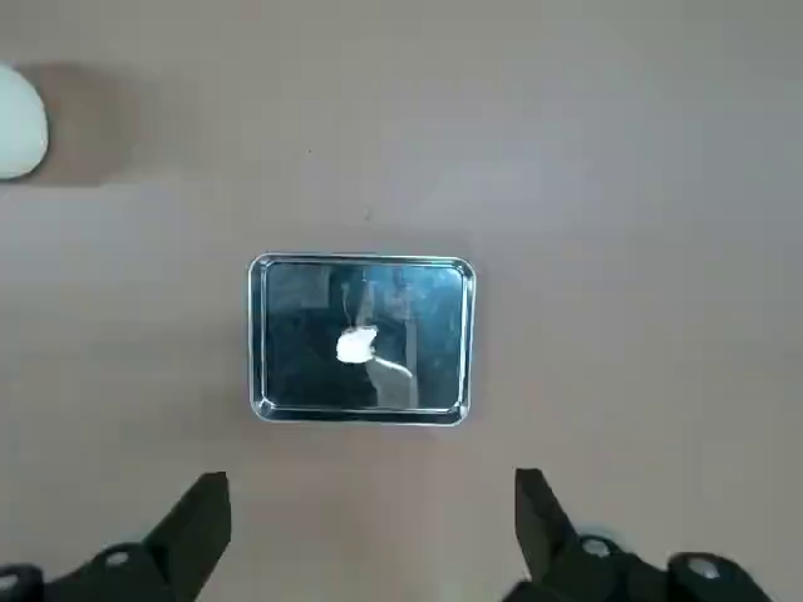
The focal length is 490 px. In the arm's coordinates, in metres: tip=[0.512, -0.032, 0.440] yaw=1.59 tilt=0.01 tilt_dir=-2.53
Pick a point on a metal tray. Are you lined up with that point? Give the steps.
Metal tray: pixel (361, 340)
Where the gripper would land: (400, 311)
Offset right in the image ~ -0.047 m
Offset up in the image ~ -0.035 m
Image right, in the arm's axes = (cos(yaw), sin(yaw)) = (cos(1.59), sin(1.59)) = (-0.019, 1.000)
Image up, in the arm's axes = (-sin(yaw), cos(yaw)) = (-1.000, -0.019)
Move = offset right * image right + offset up * image up = -0.047 * (-0.019, 1.000) + (-0.035) * (-1.000, -0.019) = (0.036, -0.046) m
Target = tip + move = (0.512, -0.032) + (0.036, -0.046) = (0.548, -0.078) m
Length of the move = sqrt(0.036**2 + (-0.046)**2) = 0.058 m
Lined up (within 0.02 m)? 0.058 >= 0.02, so no
